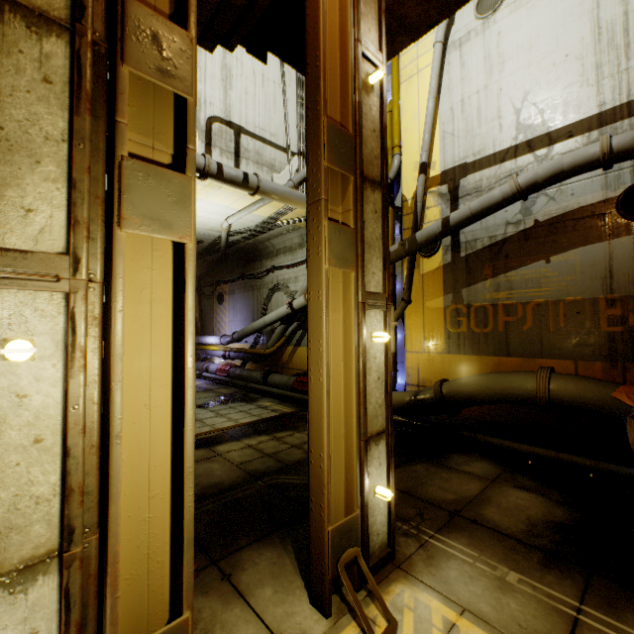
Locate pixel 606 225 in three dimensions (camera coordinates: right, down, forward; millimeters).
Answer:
(6241, -1974, 6828)

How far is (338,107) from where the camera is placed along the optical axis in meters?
3.58

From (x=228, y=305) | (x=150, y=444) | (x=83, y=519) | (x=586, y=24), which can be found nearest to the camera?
(x=83, y=519)

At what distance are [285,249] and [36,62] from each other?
1368 centimetres

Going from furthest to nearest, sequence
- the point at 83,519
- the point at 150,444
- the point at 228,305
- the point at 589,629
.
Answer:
1. the point at 228,305
2. the point at 589,629
3. the point at 150,444
4. the point at 83,519

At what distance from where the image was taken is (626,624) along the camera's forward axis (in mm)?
2883

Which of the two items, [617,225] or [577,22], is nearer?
[617,225]

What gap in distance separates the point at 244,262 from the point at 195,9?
16.3 m

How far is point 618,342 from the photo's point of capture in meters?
6.65

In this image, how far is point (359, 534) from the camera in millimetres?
3277

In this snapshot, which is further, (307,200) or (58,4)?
(307,200)

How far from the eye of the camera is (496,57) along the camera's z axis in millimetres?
8516

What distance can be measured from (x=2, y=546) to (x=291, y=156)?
1096 centimetres

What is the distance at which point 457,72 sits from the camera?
9305mm

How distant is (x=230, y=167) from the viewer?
8.28 metres

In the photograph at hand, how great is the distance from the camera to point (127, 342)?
2.09m

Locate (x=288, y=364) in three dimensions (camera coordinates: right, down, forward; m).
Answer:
(-1.33, 2.22, 14.95)

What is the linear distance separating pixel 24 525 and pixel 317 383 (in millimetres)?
2166

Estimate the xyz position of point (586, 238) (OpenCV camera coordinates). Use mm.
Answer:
(6017, -1756, 7066)

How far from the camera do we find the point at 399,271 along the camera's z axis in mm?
11117

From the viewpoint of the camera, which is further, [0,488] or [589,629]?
[589,629]

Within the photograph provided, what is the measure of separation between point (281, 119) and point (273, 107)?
0.39 metres

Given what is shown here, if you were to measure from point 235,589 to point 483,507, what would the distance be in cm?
368
